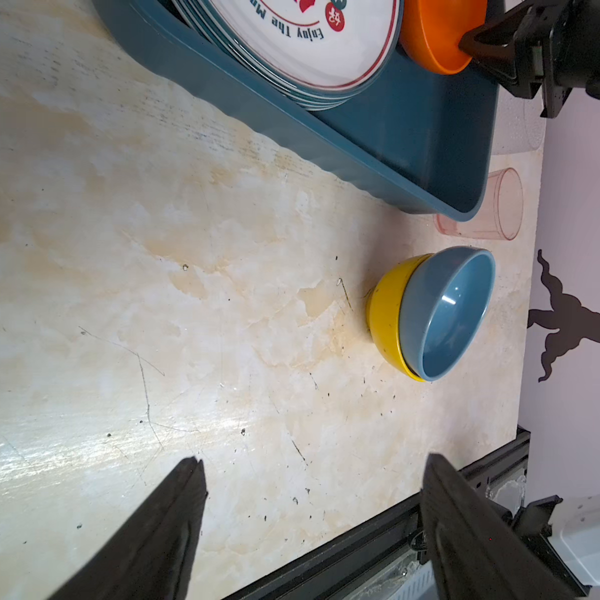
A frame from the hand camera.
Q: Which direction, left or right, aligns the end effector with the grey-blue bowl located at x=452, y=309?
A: From what I can see, right.
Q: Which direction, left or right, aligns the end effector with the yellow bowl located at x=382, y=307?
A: From what I can see, right.
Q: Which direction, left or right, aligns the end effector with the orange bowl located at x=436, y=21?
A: From what I can see, right.
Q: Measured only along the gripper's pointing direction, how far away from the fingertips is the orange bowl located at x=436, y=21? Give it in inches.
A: 13.5 in from the fingertips.
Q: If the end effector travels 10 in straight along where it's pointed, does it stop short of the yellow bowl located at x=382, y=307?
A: No
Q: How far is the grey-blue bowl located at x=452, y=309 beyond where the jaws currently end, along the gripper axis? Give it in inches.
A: It's 8.8 in.
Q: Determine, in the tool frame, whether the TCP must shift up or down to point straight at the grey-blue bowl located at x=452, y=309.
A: Shift down.
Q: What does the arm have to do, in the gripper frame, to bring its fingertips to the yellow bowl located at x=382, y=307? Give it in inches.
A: The gripper should go 2.7 in to the right, 2.4 in down and 7.6 in forward.
